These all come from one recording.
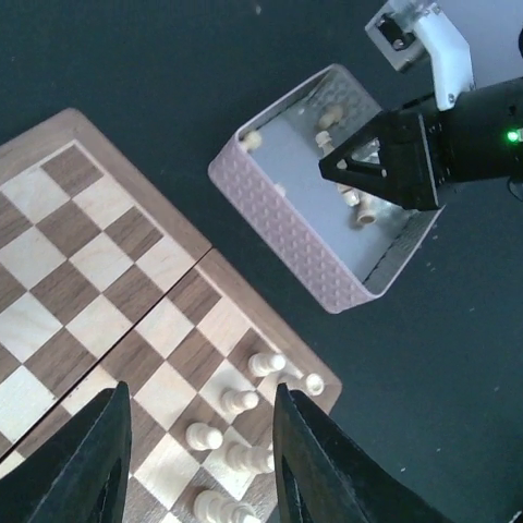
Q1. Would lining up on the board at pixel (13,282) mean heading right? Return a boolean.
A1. false

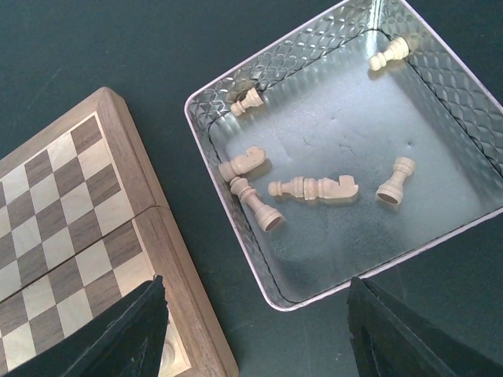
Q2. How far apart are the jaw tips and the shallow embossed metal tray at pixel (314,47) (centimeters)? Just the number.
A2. 21.7

